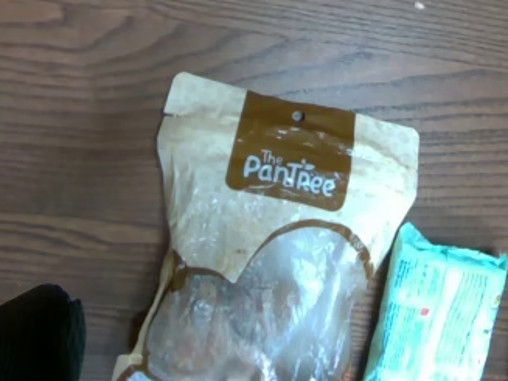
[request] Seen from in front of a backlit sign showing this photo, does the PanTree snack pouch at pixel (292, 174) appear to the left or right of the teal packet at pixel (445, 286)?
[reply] left
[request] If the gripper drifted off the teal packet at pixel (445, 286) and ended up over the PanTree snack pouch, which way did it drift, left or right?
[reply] left
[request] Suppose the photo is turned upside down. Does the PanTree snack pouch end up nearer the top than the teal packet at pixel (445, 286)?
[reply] no
